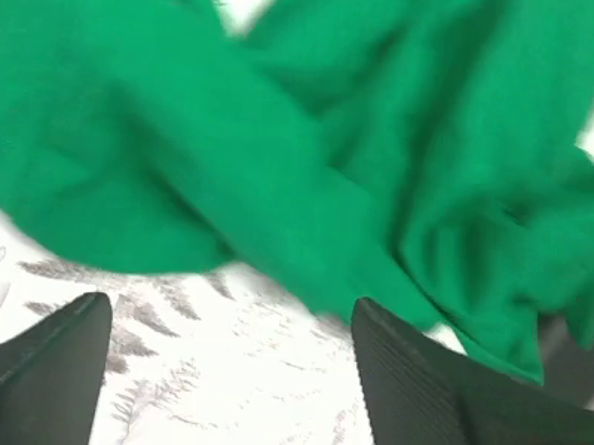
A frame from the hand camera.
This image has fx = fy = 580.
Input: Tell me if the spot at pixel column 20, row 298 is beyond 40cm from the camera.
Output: no
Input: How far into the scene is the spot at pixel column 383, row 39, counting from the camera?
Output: around 24.5cm
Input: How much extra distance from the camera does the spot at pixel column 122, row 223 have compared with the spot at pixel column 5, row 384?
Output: around 14.5cm
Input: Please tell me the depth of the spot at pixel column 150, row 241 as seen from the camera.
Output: around 23.1cm
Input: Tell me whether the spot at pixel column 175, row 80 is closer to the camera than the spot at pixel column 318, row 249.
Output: yes
